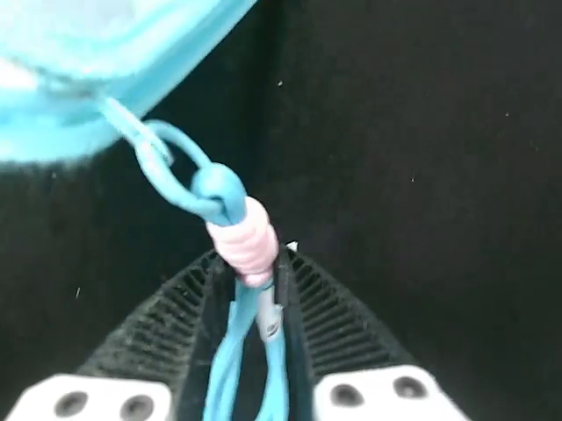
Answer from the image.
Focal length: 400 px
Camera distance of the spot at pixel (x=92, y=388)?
7.6 centimeters
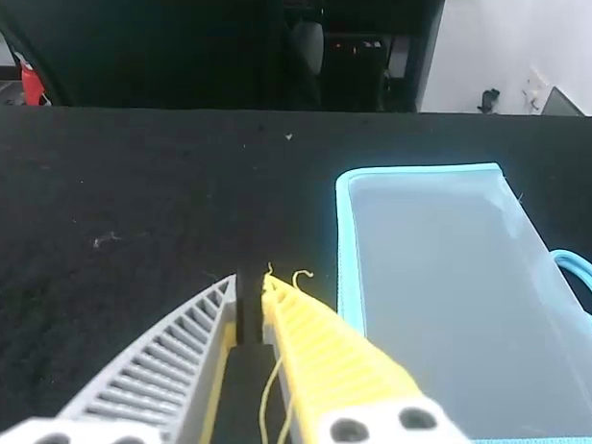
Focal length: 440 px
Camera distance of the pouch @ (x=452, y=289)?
25.6 centimeters
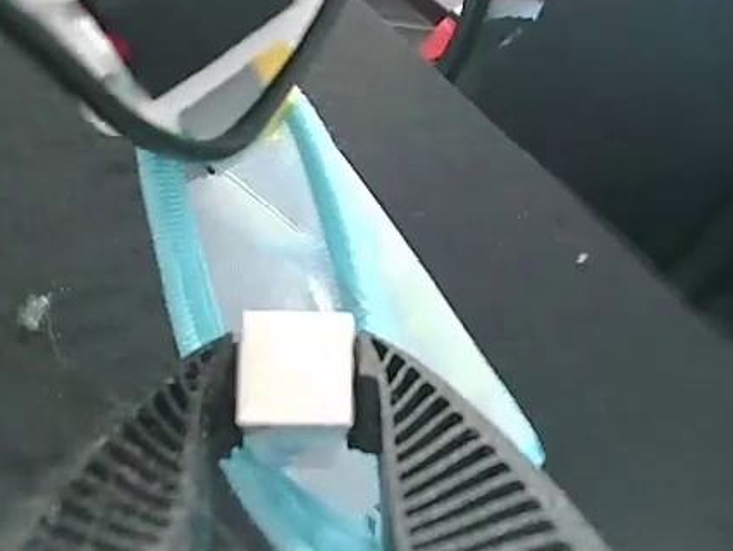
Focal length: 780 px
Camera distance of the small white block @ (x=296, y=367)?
12.4 centimeters
